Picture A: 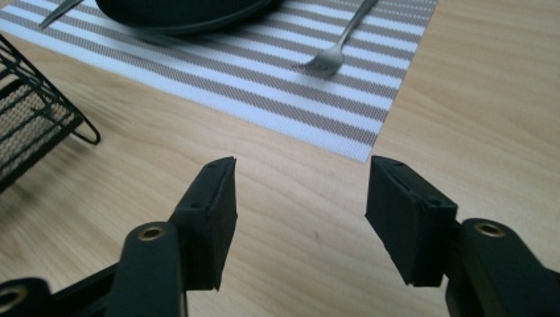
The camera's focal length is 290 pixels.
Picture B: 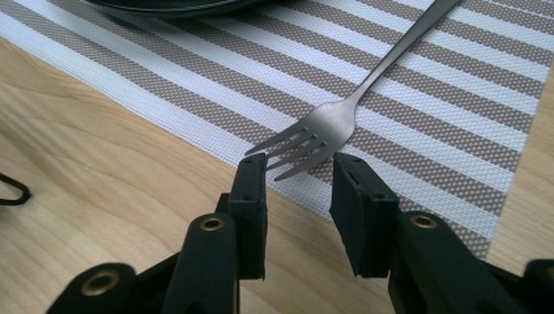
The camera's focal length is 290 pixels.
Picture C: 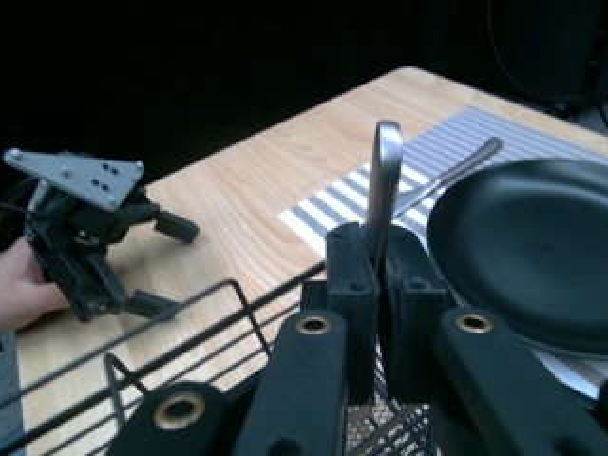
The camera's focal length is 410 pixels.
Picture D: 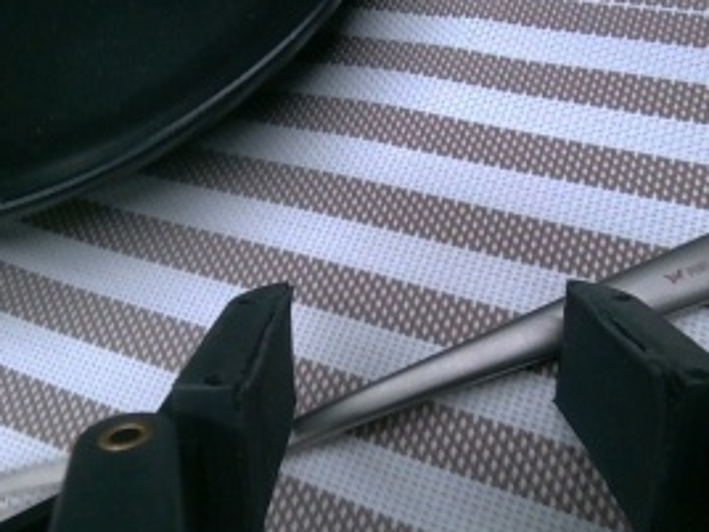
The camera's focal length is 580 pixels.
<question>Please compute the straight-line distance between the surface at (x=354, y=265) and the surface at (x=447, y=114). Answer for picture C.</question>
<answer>around 48.8 cm</answer>
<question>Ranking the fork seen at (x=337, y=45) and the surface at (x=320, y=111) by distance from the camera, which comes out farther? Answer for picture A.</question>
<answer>the fork seen at (x=337, y=45)</answer>
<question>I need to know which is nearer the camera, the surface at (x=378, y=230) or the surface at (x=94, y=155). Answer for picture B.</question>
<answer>the surface at (x=378, y=230)</answer>
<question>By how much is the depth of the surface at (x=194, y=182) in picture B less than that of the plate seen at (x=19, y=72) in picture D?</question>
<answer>3.6 cm</answer>
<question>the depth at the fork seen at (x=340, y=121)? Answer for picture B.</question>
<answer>around 14.0 cm</answer>
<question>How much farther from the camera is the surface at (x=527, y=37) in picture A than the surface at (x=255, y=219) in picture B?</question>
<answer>15.9 cm</answer>
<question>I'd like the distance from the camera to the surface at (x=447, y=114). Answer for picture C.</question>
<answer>around 51.4 cm</answer>
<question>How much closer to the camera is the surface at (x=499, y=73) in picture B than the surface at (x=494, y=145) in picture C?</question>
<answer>29.4 cm</answer>
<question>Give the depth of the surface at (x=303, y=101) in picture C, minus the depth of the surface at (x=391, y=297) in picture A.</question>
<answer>120.2 cm</answer>
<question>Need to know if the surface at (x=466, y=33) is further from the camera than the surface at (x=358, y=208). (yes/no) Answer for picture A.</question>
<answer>yes</answer>
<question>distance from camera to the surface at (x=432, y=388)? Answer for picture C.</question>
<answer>around 7.5 cm</answer>
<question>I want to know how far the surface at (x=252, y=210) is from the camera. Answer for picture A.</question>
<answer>around 17.9 cm</answer>
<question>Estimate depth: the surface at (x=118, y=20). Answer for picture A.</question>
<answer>around 25.3 cm</answer>
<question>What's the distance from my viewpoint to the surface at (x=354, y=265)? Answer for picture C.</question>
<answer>around 8.5 cm</answer>
